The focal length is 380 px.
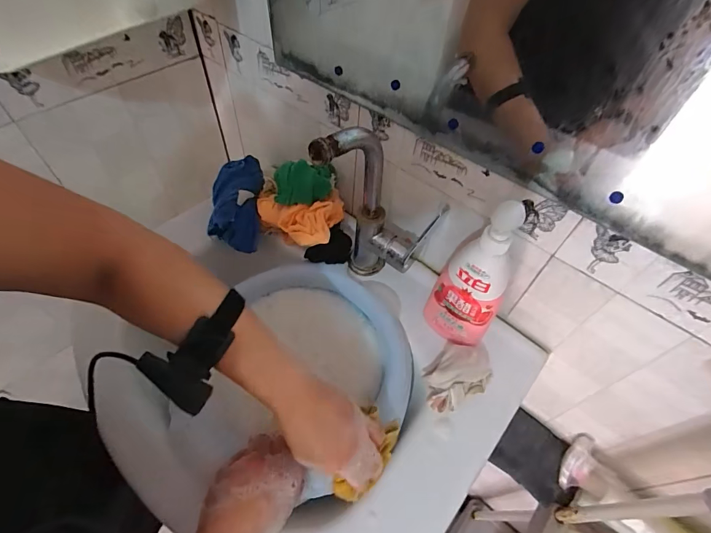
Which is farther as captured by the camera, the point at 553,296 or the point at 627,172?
the point at 553,296

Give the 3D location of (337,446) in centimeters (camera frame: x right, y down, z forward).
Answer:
(-1.8, 17.3, 36.1)

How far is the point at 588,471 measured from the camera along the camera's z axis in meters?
0.571

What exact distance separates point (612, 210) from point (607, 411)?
1.067ft

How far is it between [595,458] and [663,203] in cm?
45.4

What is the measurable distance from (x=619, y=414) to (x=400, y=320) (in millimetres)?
320

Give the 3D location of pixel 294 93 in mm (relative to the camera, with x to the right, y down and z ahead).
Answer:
(-93, -261, 566)

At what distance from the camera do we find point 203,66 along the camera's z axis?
673mm

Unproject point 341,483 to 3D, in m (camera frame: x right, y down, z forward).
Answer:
(-0.015, 0.228, 0.395)

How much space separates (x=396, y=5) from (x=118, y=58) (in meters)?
0.740

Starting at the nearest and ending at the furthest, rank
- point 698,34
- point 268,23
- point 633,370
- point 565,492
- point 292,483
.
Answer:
point 698,34 → point 292,483 → point 633,370 → point 268,23 → point 565,492

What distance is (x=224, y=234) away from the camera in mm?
584

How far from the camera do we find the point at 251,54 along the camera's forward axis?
577 mm

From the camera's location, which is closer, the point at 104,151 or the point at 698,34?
the point at 698,34

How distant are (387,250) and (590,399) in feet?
1.179

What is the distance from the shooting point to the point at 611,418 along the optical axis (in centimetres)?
52.8

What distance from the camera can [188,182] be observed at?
798 millimetres

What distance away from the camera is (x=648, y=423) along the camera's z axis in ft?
1.596

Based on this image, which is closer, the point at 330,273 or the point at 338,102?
the point at 338,102

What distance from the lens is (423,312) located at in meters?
0.534

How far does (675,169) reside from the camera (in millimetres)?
309

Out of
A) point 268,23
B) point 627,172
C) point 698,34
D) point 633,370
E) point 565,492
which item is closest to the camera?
point 698,34

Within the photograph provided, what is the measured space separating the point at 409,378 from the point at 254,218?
0.336 metres
